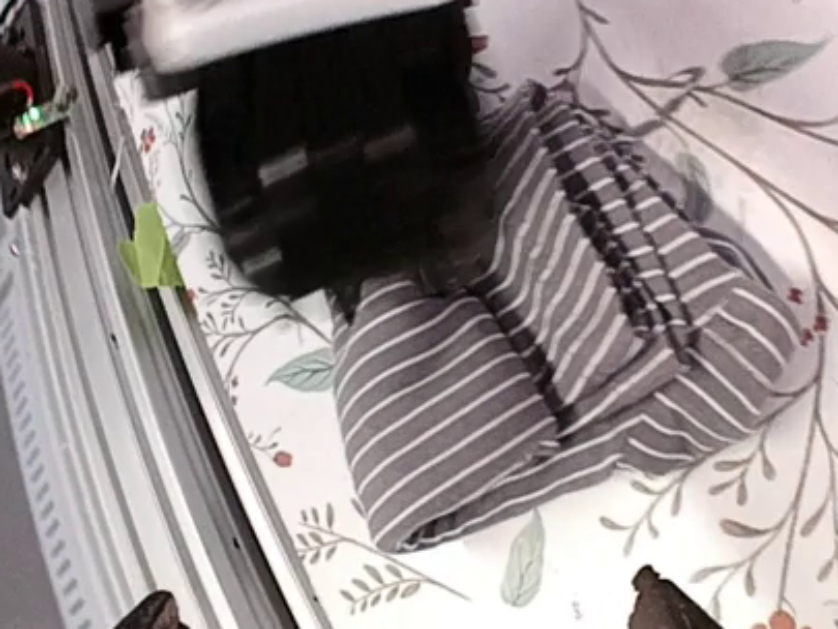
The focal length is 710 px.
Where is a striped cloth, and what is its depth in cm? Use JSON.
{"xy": [607, 346], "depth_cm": 15.6}
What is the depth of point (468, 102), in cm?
15.2
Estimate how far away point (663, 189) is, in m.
0.179
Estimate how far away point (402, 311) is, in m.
0.178
